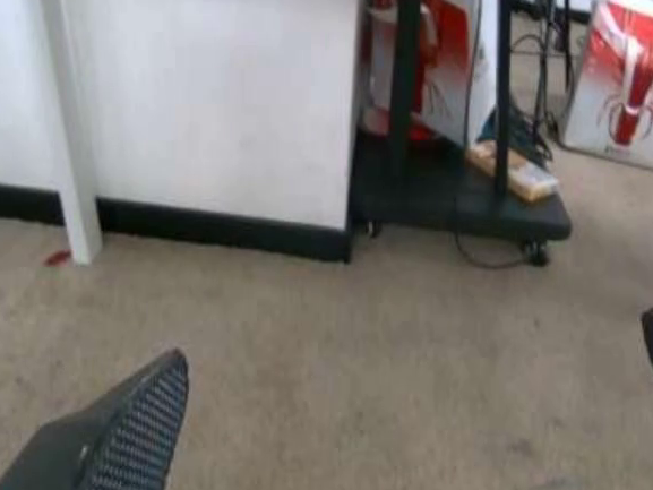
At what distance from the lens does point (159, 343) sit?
81.2 centimetres

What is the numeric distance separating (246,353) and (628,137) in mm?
1138

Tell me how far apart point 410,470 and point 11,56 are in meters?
0.785

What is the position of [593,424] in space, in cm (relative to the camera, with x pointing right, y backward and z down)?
(37.8, -73.8, 19.1)

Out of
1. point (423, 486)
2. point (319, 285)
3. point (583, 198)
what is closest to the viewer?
point (423, 486)

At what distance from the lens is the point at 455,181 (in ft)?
3.558

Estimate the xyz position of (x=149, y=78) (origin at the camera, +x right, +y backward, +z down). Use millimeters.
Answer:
(-277, -911, -196)

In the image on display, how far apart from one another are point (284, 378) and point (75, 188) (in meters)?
0.413

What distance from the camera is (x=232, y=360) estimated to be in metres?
0.795

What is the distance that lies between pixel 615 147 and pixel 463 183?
0.616m

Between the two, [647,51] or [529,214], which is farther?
[647,51]

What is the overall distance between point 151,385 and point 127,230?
0.956m

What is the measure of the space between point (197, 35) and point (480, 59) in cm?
48.9

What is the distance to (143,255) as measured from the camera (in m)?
0.970

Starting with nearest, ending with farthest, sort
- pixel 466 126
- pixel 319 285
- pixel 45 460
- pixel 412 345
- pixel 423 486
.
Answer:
pixel 45 460, pixel 423 486, pixel 412 345, pixel 319 285, pixel 466 126

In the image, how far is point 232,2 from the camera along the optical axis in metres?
0.855

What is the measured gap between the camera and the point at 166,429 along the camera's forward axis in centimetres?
11.2

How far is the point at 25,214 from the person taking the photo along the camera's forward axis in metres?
1.020

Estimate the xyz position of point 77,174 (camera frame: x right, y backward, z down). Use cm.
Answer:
(-38.8, -89.9, -8.0)

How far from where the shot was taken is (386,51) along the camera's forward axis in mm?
1094

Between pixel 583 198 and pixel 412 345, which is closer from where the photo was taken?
pixel 412 345

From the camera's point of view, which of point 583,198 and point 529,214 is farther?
point 583,198

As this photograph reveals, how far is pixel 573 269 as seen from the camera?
3.407 ft
